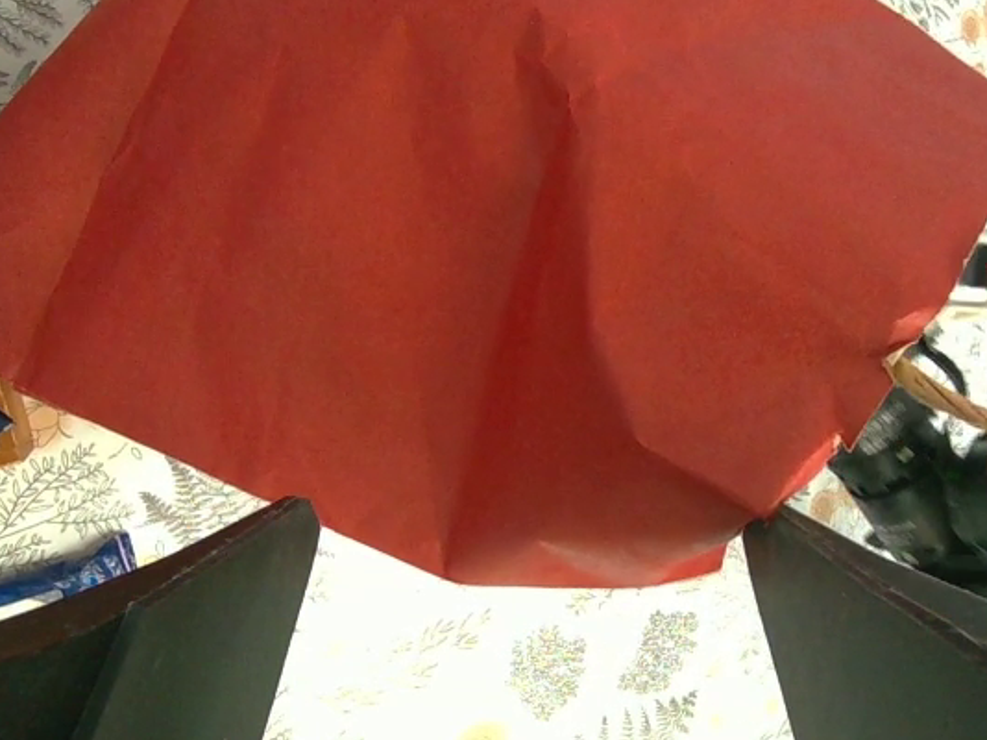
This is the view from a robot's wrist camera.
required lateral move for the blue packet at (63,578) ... Left.
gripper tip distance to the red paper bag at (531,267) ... 5 cm.
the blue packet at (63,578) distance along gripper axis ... 6 cm.
